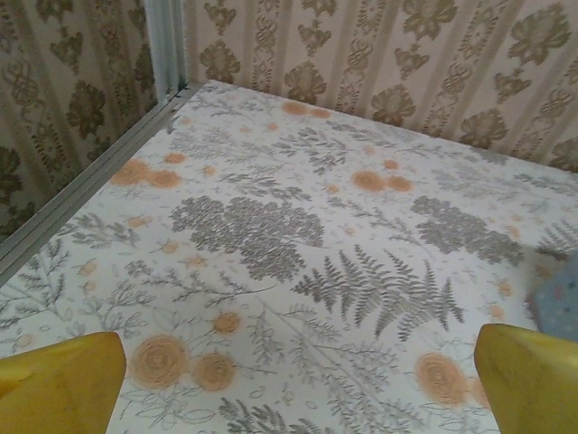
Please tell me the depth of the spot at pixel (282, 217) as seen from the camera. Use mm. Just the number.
377
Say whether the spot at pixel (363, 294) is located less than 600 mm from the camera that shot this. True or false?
true
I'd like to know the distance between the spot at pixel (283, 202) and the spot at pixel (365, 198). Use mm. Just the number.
100
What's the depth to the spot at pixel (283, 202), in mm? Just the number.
393
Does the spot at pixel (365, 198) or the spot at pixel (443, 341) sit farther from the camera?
spot at pixel (365, 198)
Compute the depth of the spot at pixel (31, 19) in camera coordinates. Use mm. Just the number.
332
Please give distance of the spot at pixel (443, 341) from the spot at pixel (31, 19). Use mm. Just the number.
481
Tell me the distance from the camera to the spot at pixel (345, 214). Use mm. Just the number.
393
